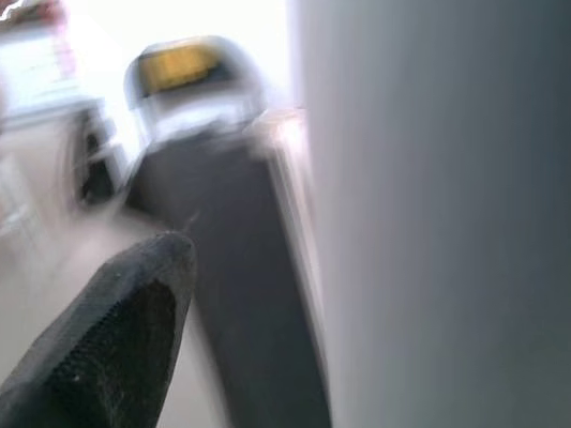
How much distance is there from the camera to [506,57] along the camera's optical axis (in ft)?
0.147

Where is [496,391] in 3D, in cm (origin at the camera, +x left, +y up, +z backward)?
(-2.9, -2.5, -6.1)

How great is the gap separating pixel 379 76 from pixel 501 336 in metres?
0.039

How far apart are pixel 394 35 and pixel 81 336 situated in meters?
0.061

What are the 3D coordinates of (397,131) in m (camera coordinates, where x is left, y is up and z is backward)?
(-0.016, 0.012, -0.060)

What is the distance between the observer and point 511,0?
0.042m

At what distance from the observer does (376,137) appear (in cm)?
6.7

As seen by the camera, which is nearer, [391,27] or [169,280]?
[391,27]

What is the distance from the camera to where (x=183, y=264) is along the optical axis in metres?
0.086

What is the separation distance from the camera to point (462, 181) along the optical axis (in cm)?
5.1

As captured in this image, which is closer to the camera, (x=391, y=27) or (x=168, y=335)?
(x=391, y=27)

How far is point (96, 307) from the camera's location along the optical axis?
70 mm

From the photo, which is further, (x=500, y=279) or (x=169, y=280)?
(x=169, y=280)

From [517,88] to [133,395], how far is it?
2.68 inches

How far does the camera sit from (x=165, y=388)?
77mm

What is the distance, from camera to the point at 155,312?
78mm

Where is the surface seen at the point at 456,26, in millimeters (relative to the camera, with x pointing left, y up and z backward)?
(-19, 21, -47)

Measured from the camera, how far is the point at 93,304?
0.071 metres
